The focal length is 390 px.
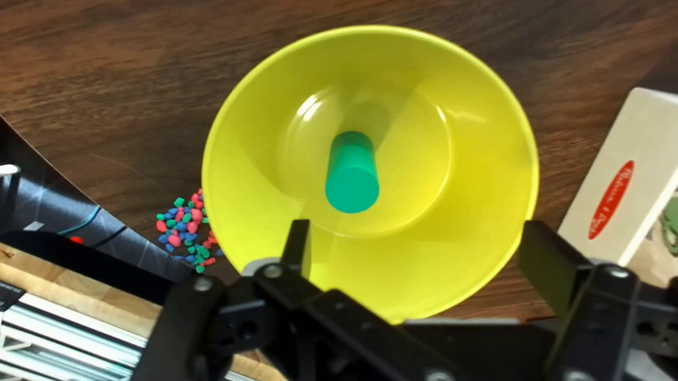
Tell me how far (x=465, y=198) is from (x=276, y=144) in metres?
0.128

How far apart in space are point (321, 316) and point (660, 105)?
0.237 metres

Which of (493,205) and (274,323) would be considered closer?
(274,323)

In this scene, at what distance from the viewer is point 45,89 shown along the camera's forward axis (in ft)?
0.828

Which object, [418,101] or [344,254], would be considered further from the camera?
[344,254]

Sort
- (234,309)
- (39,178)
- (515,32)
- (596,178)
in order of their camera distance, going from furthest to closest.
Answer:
1. (39,178)
2. (596,178)
3. (515,32)
4. (234,309)

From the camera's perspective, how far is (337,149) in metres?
0.229

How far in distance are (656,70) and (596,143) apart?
0.053m

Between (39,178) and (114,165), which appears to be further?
(39,178)

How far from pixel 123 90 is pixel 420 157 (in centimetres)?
20.1

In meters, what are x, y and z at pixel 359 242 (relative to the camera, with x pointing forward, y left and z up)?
(0.288, -0.013, -0.038)

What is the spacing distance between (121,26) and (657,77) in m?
0.333

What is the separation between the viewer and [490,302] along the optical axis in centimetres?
32.6

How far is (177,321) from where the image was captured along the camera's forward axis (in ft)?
0.304

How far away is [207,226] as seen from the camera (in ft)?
0.979

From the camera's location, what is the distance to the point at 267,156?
25.5 cm

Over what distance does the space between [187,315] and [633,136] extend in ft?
0.855

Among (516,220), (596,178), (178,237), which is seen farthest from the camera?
(178,237)

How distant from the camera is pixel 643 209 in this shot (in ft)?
0.695

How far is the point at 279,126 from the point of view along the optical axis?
249mm

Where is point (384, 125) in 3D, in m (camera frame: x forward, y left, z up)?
(0.255, -0.028, 0.044)

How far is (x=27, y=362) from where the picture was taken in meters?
0.476

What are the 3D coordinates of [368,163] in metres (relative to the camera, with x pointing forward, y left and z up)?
(0.203, -0.014, 0.015)
